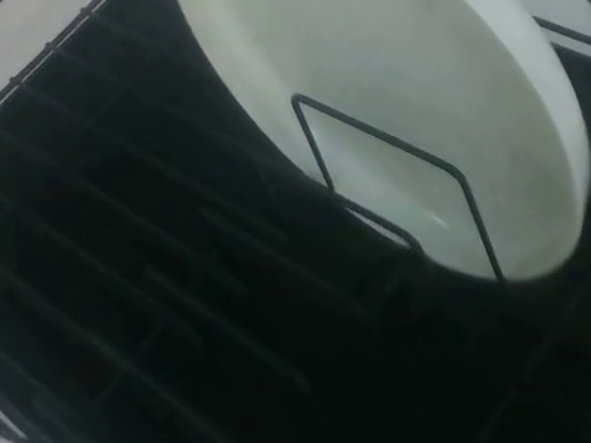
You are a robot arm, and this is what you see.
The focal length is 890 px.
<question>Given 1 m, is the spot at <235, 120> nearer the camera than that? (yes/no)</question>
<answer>yes</answer>
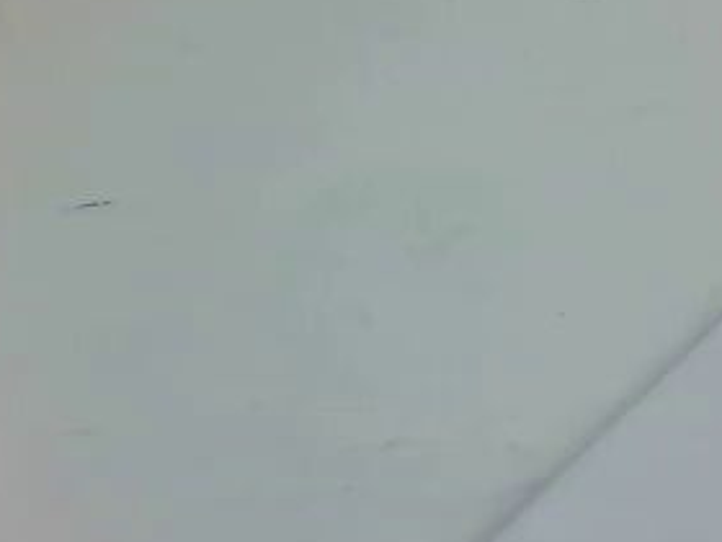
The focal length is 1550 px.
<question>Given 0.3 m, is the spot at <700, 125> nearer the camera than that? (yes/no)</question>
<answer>no</answer>
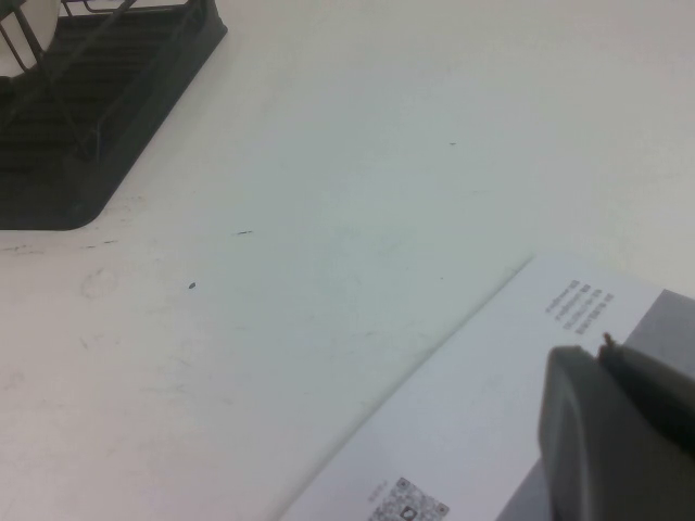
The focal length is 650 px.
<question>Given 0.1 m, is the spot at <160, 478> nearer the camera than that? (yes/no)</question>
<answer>no</answer>
